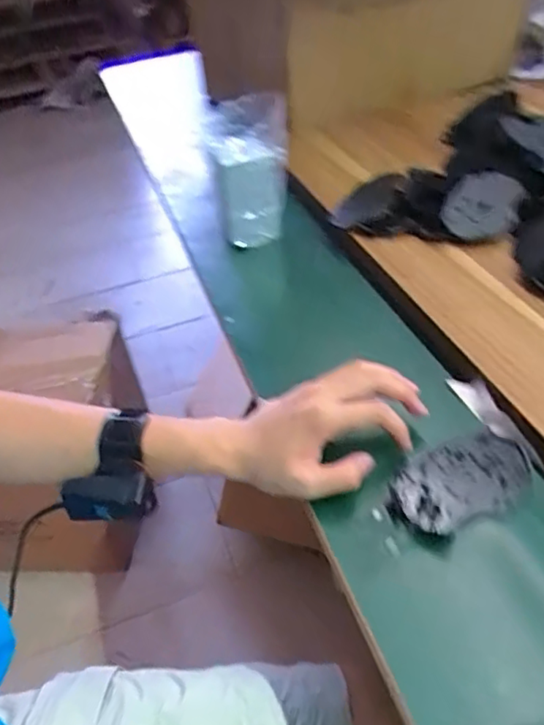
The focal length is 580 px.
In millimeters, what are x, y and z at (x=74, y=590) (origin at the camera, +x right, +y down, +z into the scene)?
(-406, 469, 1194)

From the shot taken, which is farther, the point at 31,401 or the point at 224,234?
the point at 224,234

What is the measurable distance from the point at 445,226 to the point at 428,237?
2.2cm

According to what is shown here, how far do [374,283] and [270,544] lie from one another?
71.1cm

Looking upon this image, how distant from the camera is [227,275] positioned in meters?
0.701

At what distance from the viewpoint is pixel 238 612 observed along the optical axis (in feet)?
3.702

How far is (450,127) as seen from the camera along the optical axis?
32.02 inches

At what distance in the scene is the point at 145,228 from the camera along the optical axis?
7.538ft

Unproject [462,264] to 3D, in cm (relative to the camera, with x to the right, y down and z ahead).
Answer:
(19.8, -10.1, 60.3)

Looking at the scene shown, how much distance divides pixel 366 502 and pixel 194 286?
156.9cm

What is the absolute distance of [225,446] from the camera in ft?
1.500

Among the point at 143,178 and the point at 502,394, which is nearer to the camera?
the point at 502,394

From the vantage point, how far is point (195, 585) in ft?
3.925

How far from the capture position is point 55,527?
43.03 inches

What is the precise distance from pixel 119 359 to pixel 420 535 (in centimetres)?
83.6

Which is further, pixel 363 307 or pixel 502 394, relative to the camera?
pixel 363 307

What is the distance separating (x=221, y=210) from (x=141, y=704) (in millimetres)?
528

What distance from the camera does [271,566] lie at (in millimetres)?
1147

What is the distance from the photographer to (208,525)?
125.2 centimetres

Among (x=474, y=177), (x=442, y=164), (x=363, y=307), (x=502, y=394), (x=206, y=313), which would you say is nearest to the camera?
(x=502, y=394)

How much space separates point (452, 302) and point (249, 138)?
29.5 cm

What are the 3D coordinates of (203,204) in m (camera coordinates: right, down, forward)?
(-0.093, -0.216, 0.793)

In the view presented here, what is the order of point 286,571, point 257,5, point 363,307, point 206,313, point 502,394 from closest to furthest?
point 502,394
point 363,307
point 257,5
point 286,571
point 206,313
